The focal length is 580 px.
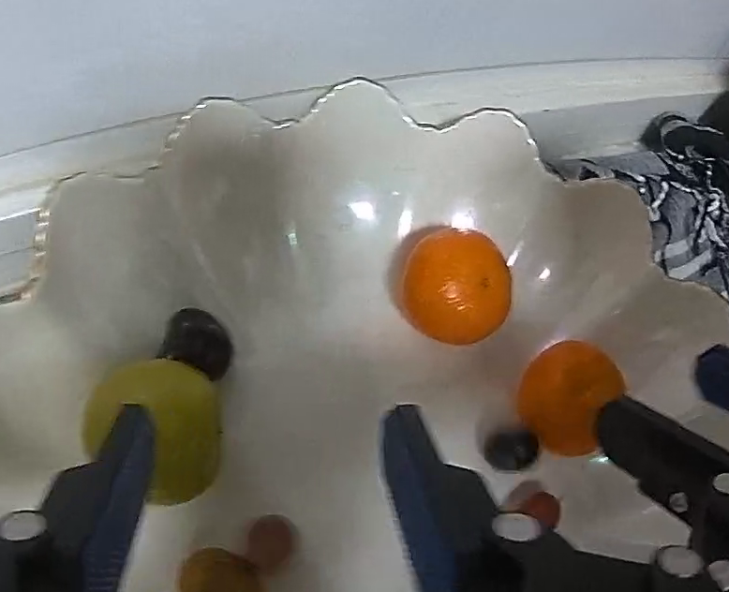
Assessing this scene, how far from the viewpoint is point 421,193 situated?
24.0 centimetres

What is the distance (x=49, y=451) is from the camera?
0.525ft

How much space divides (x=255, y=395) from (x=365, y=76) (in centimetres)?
14.3

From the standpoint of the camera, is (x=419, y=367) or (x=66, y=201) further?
(x=419, y=367)

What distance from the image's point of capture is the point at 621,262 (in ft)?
0.755

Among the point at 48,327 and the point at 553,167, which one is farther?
the point at 553,167

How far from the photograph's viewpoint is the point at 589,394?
0.208m

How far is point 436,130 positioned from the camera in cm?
23.6

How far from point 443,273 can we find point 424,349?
0.038 metres

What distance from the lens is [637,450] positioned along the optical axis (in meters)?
0.130

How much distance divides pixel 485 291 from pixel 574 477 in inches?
3.47

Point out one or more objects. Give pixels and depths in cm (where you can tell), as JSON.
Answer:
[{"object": "reddish fruit", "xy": [273, 540], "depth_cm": 19.0}, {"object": "dark plum", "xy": [198, 341], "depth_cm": 19.9}, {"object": "green fruit", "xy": [167, 427]}]

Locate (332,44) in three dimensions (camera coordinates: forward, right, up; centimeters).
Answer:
(21.6, -1.1, 10.1)

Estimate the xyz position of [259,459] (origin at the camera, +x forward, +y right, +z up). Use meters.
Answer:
(0.205, -0.038, -0.061)

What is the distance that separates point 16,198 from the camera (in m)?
0.196

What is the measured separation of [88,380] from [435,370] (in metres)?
0.136

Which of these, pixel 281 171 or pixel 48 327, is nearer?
pixel 48 327

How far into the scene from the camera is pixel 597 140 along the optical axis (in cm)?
33.7
